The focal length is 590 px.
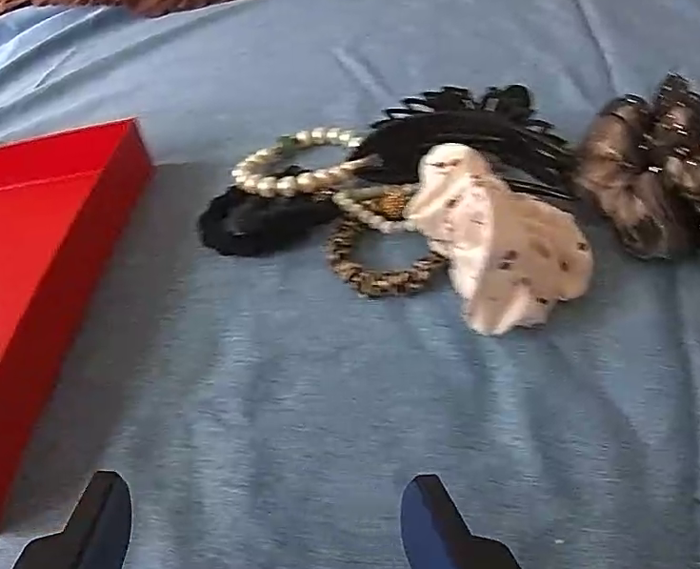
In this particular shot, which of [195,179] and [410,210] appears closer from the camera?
[410,210]

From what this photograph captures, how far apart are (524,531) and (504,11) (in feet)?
1.253

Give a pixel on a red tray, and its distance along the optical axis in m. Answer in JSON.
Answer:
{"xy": [122, 205], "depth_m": 0.296}

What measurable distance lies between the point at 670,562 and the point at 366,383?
126mm

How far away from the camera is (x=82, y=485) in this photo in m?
0.193

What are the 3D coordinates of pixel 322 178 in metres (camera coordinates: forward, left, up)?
(0.279, 0.013, 0.051)

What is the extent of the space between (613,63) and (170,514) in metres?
0.363

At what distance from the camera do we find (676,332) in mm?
206

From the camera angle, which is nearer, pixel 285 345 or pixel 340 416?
pixel 340 416

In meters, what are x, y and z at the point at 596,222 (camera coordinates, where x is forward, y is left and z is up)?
(0.252, -0.114, 0.030)

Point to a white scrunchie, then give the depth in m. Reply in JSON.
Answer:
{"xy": [511, 246], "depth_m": 0.191}

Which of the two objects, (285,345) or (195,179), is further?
(195,179)

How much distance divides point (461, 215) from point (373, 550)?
113 millimetres

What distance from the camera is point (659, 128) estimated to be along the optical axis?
22.7 cm

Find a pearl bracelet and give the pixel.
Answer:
(298,159)

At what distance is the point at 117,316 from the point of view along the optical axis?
0.832 ft

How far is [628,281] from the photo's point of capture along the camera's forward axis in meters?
0.227

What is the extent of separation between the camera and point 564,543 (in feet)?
0.525

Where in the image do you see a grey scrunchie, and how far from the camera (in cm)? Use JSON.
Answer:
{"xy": [670, 177], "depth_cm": 20.7}

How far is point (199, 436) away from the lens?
20.4cm

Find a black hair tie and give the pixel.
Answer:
[262, 221]

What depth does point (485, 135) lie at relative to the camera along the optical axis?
0.257 meters
